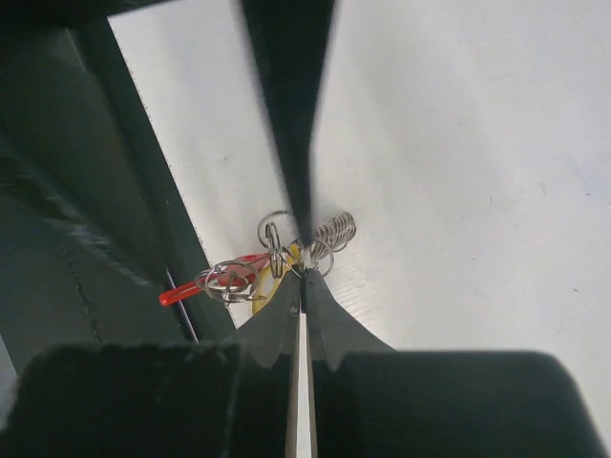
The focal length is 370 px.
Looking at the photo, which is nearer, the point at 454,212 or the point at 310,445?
the point at 310,445

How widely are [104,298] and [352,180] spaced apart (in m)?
0.213

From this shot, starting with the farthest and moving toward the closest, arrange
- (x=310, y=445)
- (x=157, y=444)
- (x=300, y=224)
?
1. (x=300, y=224)
2. (x=310, y=445)
3. (x=157, y=444)

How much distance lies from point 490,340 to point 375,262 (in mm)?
110

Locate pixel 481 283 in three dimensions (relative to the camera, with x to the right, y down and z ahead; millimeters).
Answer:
(139, 39, 293)

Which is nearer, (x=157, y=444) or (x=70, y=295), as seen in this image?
(x=157, y=444)

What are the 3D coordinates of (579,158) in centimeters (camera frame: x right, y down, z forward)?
(22.0, -6.1, 29.7)

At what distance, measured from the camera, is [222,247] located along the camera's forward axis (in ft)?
0.956

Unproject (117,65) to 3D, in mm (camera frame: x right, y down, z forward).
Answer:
(-151, -135, 295)

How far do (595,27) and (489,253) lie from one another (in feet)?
0.666

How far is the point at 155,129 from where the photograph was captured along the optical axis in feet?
0.962

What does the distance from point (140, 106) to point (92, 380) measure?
1.013 ft

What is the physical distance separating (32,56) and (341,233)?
0.738ft

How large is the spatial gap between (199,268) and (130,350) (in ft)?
0.888

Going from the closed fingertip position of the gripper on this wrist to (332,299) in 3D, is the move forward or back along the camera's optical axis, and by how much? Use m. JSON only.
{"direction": "back", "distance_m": 0.040}

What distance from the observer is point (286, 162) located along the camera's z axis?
92 mm

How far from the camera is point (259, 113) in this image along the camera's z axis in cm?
29.4

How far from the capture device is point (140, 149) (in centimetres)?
29.6

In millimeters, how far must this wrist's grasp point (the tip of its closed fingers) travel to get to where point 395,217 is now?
164

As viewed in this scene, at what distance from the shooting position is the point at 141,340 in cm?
28.6

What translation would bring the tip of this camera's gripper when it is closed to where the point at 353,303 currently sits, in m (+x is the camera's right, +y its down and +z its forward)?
(0.038, 0.037, 0.142)

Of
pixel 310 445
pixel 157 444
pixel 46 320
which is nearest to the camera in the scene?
pixel 157 444

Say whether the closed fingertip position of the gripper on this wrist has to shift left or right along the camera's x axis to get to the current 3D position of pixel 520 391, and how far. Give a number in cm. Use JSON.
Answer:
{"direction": "right", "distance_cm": 1.9}

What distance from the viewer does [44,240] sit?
285mm

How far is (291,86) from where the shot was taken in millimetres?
76

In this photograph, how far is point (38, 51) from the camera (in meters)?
0.079

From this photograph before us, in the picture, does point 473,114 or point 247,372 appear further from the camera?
point 473,114
